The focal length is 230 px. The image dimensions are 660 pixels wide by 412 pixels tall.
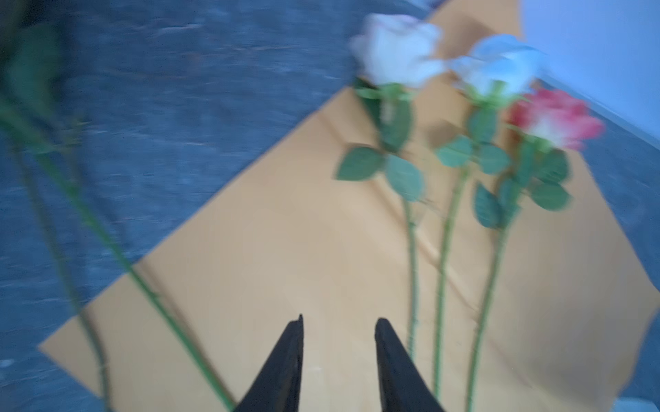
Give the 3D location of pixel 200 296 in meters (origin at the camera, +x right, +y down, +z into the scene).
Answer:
(-0.114, 0.075, 0.199)

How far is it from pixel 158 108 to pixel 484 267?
0.371 meters

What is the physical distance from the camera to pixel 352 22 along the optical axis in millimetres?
248

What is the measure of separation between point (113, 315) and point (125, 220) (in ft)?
0.230

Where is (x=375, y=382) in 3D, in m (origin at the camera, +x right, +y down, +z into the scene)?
(0.043, 0.173, 0.238)

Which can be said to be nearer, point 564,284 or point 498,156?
point 498,156

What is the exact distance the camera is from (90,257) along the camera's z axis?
18.0cm

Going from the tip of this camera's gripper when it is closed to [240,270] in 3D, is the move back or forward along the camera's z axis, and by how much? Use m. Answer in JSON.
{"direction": "forward", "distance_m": 0.114}

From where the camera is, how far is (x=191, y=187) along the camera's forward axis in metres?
0.201

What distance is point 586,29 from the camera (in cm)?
30.3

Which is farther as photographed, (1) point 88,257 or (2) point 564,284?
(2) point 564,284

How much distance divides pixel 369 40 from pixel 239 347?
0.926ft

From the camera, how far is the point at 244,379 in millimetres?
206

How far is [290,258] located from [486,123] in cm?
26.6

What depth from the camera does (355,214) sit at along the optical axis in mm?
240

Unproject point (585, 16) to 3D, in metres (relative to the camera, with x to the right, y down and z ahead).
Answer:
(0.327, -0.226, 0.301)

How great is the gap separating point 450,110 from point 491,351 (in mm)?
274

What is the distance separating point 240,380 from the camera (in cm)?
20.5

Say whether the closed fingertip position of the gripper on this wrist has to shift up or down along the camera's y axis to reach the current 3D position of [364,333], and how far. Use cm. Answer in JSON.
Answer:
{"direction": "down", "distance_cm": 7.4}

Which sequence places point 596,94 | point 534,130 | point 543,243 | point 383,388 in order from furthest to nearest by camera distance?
point 596,94, point 543,243, point 534,130, point 383,388

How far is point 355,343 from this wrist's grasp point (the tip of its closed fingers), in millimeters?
164

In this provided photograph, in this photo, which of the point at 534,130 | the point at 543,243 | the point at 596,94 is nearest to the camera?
the point at 534,130

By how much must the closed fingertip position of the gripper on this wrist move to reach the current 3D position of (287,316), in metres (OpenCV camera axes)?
(-0.042, 0.048, 0.123)

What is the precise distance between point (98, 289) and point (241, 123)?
16.7 centimetres

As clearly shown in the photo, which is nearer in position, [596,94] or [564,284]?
[564,284]

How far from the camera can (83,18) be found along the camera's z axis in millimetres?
185

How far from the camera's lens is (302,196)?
226 millimetres
